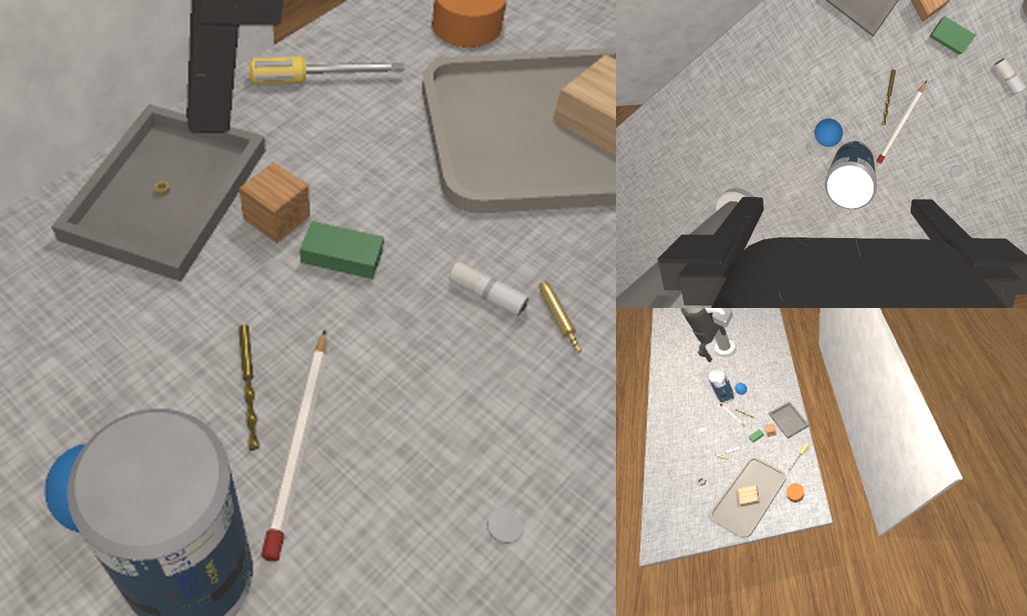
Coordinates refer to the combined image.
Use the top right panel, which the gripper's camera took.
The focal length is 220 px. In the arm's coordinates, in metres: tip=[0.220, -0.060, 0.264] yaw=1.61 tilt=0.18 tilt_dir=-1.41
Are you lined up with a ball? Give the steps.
Ball: at (828, 132)
Where the gripper would land: (855, 129)
Offset right in the picture ≈ -0.038 m
Offset up in the picture ≈ 0.002 m
Picture right, in the arm's axes = (cos(yaw), sin(yaw)) = (cos(1.61), sin(1.61)) = (-0.039, 0.999)
Picture up, in the arm's axes = (-sin(yaw), cos(yaw)) = (-0.999, -0.039)
Move = offset right × picture right + offset up × picture up = -0.038 × (-0.039, 0.999) + 0.002 × (-0.999, -0.039) = (-0.001, -0.038) m
Target = tip + move = (0.220, -0.060) + (-0.001, -0.038) = (0.219, -0.098) m
Distance to move = √((-0.001)² + (-0.038)²) = 0.038 m
Lined up (within 0.02 m)? 0.038 ≥ 0.02, so no
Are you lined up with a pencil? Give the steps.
Pencil: at (901, 123)
Where the gripper would land: (855, 129)
Offset right in the picture ≈ 0.074 m
Offset up in the picture ≈ 0.015 m
Picture right, in the arm's axes = (cos(yaw), sin(yaw)) = (cos(1.61), sin(1.61)) = (-0.039, 0.999)
Picture up, in the arm's axes = (-sin(yaw), cos(yaw)) = (-0.999, -0.039)
Move = offset right × picture right + offset up × picture up = 0.074 × (-0.039, 0.999) + 0.015 × (-0.999, -0.039) = (-0.018, 0.073) m
Target = tip + move = (0.220, -0.060) + (-0.018, 0.073) = (0.202, 0.013) m
Distance to move = √((-0.018)² + 0.073²) = 0.075 m
Lined up (within 0.02 m)? 0.075 ≥ 0.02, so no
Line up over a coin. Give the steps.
Coin: at (956, 170)
Where the gripper would land: (855, 129)
Offset right in the picture ≈ 0.169 m
Offset up in the picture ≈ -0.061 m
Picture right, in the arm's axes = (cos(yaw), sin(yaw)) = (cos(1.61), sin(1.61)) = (-0.039, 0.999)
Picture up, in the arm's axes = (-sin(yaw), cos(yaw)) = (-0.999, -0.039)
Move = offset right × picture right + offset up × picture up = 0.169 × (-0.039, 0.999) + (-0.061) × (-0.999, -0.039) = (0.054, 0.171) m
Target = tip + move = (0.220, -0.060) + (0.054, 0.171) = (0.274, 0.111) m
Distance to move = √(0.054² + 0.171²) = 0.179 m
Already lined up (within 0.02 m)? 0.179 ≥ 0.02, so no
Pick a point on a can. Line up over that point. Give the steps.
Can: at (851, 176)
Where the gripper would land: (855, 129)
Offset right in the picture ≈ 0.004 m
Offset up in the picture ≈ -0.037 m
Picture right, in the arm's axes = (cos(yaw), sin(yaw)) = (cos(1.61), sin(1.61)) = (-0.039, 0.999)
Picture up, in the arm's axes = (-sin(yaw), cos(yaw)) = (-0.999, -0.039)
Move = offset right × picture right + offset up × picture up = 0.004 × (-0.039, 0.999) + (-0.037) × (-0.999, -0.039) = (0.037, 0.005) m
Target = tip + move = (0.220, -0.060) + (0.037, 0.005) = (0.257, -0.055) m
Distance to move = √(0.037² + 0.005²) = 0.037 m
Already lined up (within 0.02 m)? 0.037 ≥ 0.02, so no
